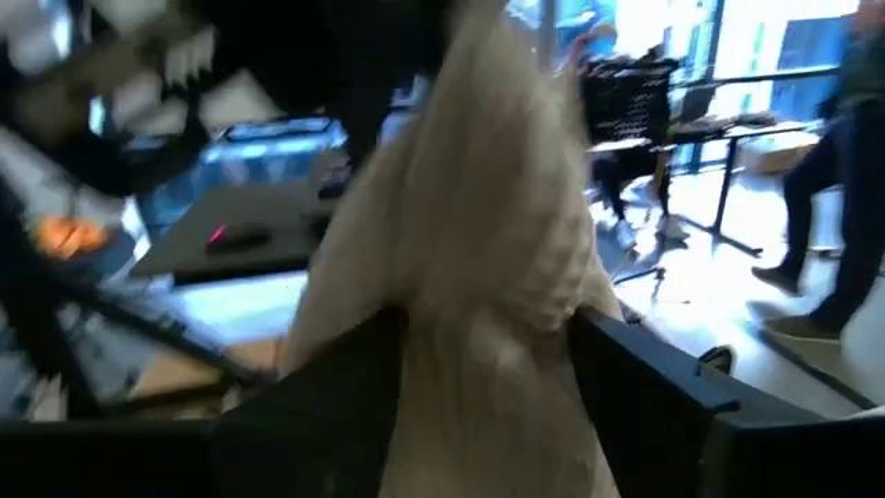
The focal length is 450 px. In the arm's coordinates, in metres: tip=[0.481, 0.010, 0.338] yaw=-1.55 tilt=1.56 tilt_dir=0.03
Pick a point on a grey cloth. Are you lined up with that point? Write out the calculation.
Grey cloth: at (470, 263)
Going straight down, the gripper lands at: (495, 326)
Offset right in the picture ≈ -0.005 m
Offset up in the picture ≈ -0.007 m (as if seen from straight overhead; perspective puts the point's pixel above the landing spot)
Picture right, in the arm's axes = (cos(yaw), sin(yaw)) = (cos(-1.55), sin(-1.55)) = (0.021, -1.000)
Picture up, in the arm's axes = (-sin(yaw), cos(yaw)) = (1.000, 0.021)
Move = offset right · picture right + offset up · picture up = -0.005 · (0.021, -1.000) + (-0.007) · (1.000, 0.021) = (-0.007, 0.005) m
Goal = tip + move = (0.481, 0.010) + (-0.007, 0.005) = (0.474, 0.015) m
Length of the move = √((-0.007)² + 0.005²) = 0.009 m
Lined up (within 0.02 m)? 0.009 < 0.02, so yes
